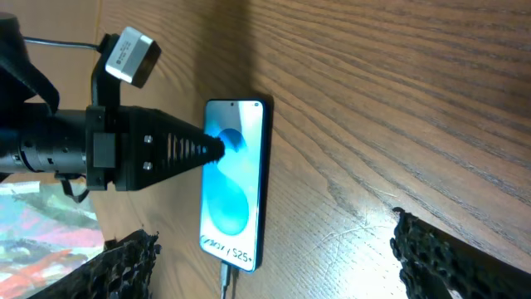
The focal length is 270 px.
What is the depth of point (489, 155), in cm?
13.0
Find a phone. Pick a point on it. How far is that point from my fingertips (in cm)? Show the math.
Where the fingertips would meet: at (262, 247), depth ≈ 9.5 cm
Phone: at (236, 117), depth ≈ 25.0 cm
Forward = object depth − fingertip depth = 25.0 − 9.5 = 15.5 cm
Right of the fingertips ≈ -2.4 cm
Down from the fingertips ≈ -6.3 cm
Total distance = √(forward² + right² + down²) = √(15.5² + (-2.4)² + (-6.3)²) = 16.9 cm
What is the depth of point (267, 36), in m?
0.240
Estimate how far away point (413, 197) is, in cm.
15.4
